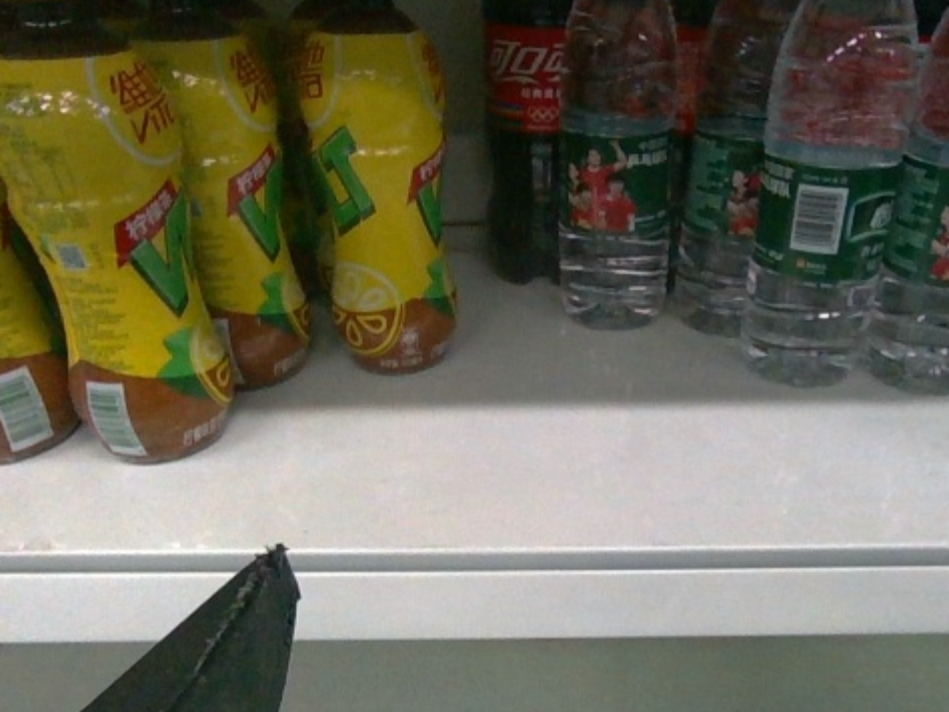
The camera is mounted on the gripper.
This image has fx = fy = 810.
side-to-side offset of the red label located at (523, 55) from fingertips
[a] left: 0.020 metres
[b] right: 0.020 metres
a

How big a vertical shift, in the tool frame, aims the gripper at the red label located at (523, 55)?
Up: 0.014 metres.

fingertips to the red label located at (523, 55), forward component along the approach axis only?
[a] 0.420 metres
[b] 0.736 metres
a

